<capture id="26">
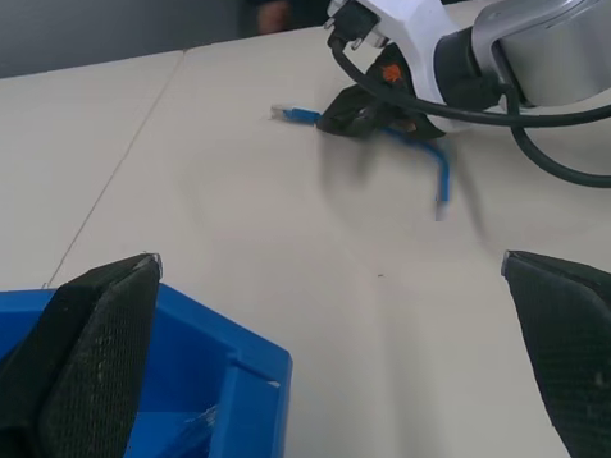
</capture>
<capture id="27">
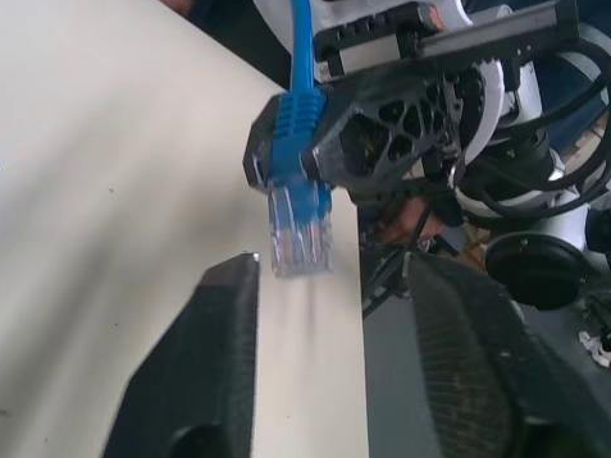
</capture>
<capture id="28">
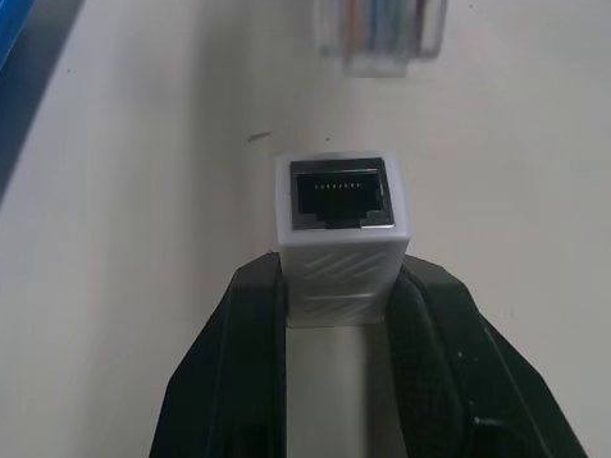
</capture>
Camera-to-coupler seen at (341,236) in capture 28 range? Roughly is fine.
3 in
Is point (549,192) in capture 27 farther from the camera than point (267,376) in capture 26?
yep
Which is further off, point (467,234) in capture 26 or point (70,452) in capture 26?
point (467,234) in capture 26
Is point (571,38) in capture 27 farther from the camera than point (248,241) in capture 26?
nope
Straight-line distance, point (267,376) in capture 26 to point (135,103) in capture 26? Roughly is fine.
17 in
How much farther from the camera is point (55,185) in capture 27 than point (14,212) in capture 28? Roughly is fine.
6 in
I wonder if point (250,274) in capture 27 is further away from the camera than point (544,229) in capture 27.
nope
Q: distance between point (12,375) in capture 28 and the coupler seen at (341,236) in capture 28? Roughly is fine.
3 in
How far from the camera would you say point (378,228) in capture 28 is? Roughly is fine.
3 in
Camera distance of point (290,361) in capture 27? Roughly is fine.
11 in
